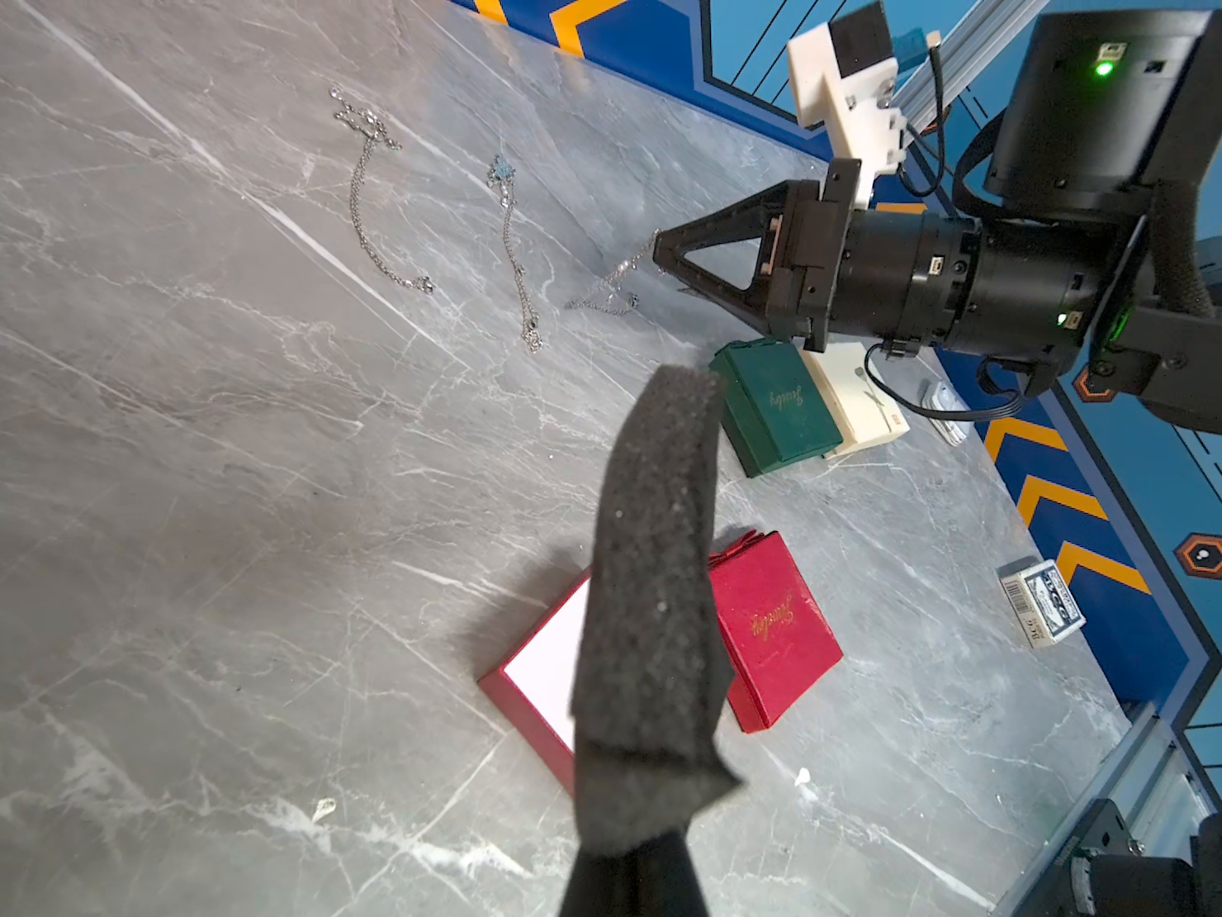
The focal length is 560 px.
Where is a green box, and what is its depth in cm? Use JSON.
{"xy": [781, 428], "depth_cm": 38.8}
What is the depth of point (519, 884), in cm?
22.7
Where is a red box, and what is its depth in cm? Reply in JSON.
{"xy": [781, 642], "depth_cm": 32.9}
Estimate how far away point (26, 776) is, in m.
0.169
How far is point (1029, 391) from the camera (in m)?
0.267
